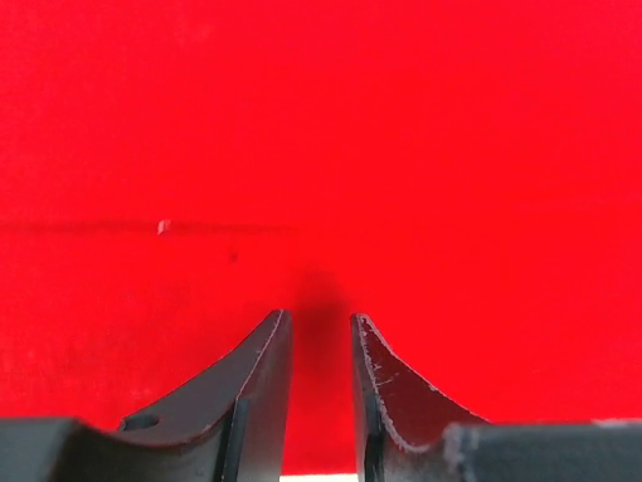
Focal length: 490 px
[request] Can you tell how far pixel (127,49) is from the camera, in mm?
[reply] 153 mm
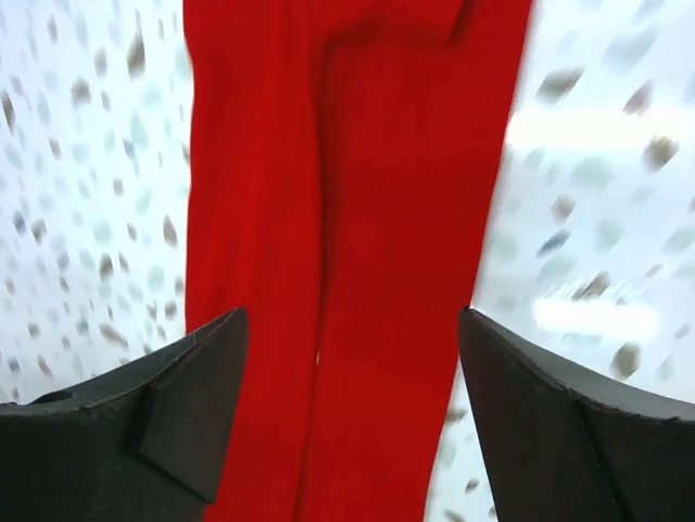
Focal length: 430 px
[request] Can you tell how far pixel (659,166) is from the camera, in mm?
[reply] 218 mm
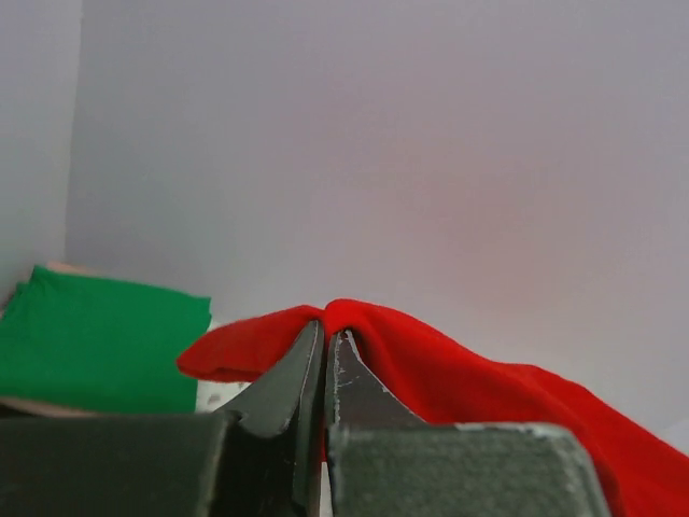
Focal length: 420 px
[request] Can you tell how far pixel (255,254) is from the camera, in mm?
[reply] 627 mm
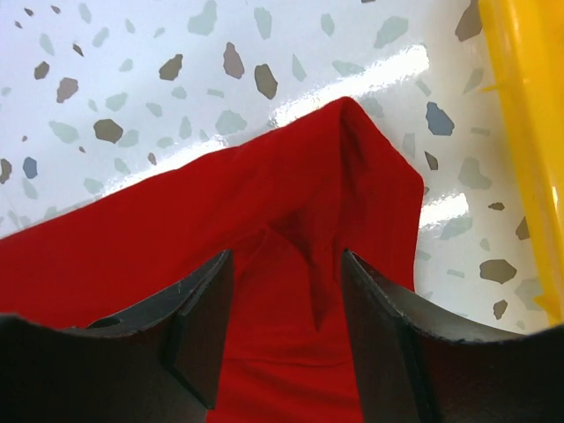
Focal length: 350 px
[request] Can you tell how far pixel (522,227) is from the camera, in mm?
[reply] 204 mm
